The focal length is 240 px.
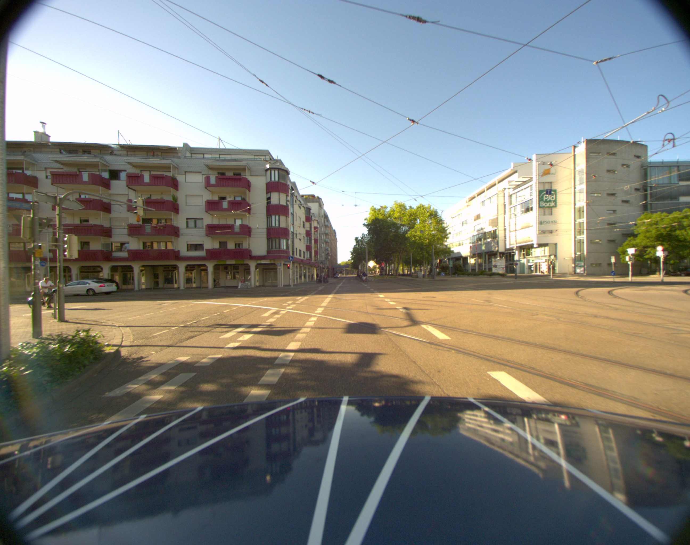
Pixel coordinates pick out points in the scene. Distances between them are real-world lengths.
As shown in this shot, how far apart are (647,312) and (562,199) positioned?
5480 centimetres

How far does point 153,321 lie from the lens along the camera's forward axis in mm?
9682

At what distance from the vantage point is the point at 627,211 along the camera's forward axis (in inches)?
1794

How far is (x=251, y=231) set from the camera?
1157 inches

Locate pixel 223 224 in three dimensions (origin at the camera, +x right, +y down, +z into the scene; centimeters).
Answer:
(-1489, -617, 2930)

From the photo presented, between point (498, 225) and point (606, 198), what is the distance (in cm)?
2095

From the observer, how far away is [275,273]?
114 feet

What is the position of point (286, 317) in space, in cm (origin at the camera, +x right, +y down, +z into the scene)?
(-229, 159, 921)

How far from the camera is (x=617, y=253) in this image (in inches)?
1777

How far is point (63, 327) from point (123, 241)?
25.9 m

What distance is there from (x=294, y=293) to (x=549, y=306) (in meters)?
16.9

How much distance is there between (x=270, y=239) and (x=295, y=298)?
15.6 meters

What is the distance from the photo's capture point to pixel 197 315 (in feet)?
34.2

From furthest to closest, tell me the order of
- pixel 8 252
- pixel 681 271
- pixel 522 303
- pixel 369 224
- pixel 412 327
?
pixel 369 224 > pixel 681 271 > pixel 8 252 > pixel 522 303 > pixel 412 327

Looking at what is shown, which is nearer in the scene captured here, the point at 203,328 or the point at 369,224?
the point at 203,328

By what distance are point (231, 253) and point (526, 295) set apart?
1110 inches

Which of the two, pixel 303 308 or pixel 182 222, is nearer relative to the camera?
pixel 303 308

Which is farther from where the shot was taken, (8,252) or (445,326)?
(8,252)

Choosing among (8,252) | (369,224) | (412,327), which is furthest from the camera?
(369,224)

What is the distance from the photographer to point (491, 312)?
33.0 feet

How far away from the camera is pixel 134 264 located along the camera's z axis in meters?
28.3

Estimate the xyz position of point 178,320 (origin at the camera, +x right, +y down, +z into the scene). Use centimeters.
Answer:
(-665, 179, 959)

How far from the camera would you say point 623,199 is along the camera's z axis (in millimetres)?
46884
